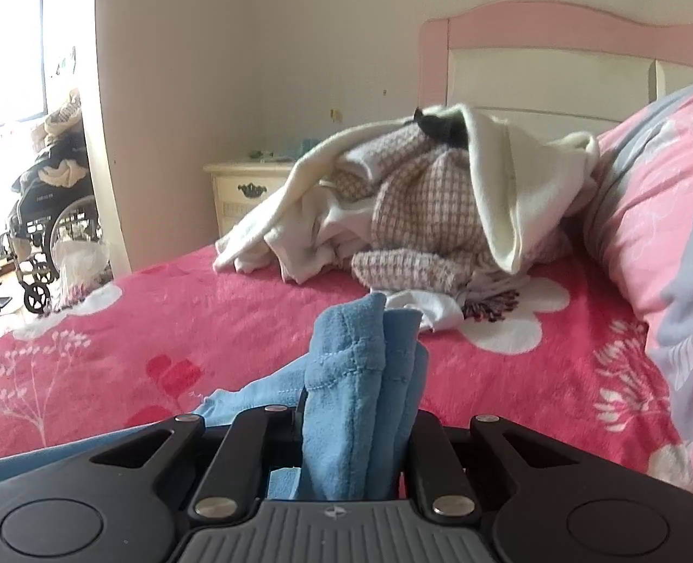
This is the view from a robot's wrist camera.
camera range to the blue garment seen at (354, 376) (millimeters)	75
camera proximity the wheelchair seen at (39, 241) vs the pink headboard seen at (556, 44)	pink headboard
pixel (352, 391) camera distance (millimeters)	74
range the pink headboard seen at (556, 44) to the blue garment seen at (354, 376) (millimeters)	1221
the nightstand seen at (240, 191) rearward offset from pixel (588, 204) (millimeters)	883
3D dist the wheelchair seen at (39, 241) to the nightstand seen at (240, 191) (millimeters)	1127
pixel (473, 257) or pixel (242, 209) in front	pixel (473, 257)
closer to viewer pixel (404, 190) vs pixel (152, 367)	pixel (152, 367)
